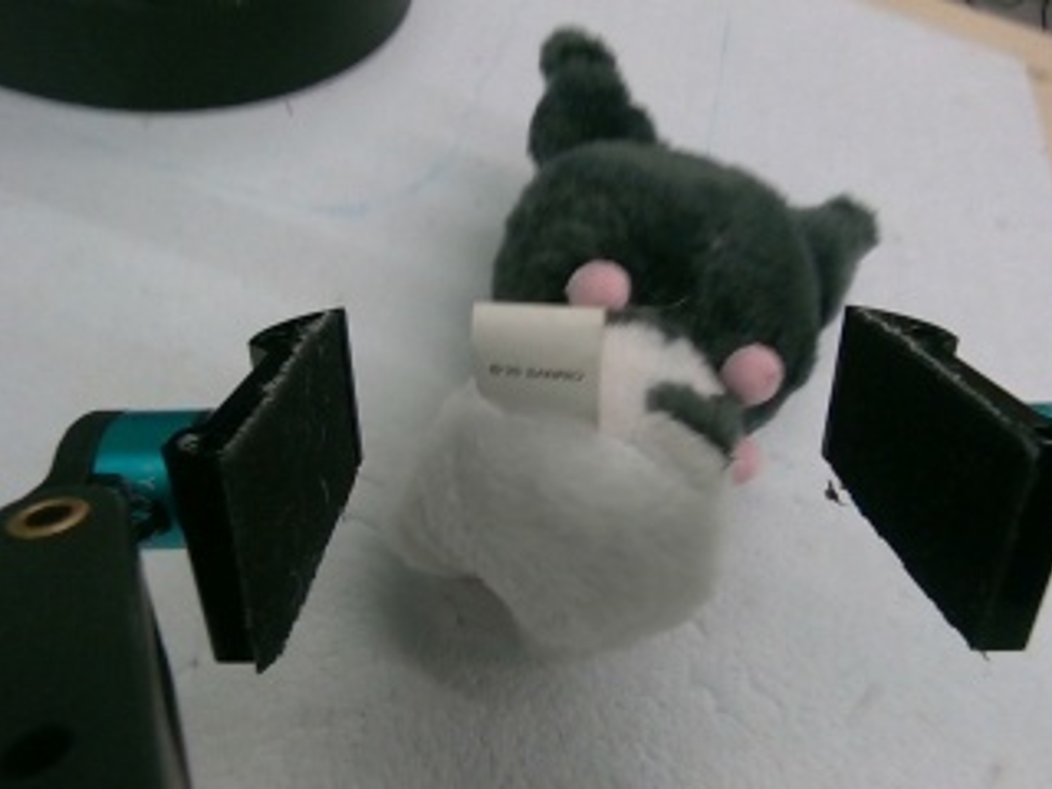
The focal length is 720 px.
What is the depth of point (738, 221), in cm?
12.8
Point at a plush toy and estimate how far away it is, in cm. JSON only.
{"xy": [563, 507], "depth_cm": 9.8}
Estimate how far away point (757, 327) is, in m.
0.126
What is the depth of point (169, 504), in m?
0.077
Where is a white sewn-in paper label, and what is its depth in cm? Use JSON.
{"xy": [537, 340], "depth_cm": 9.4}
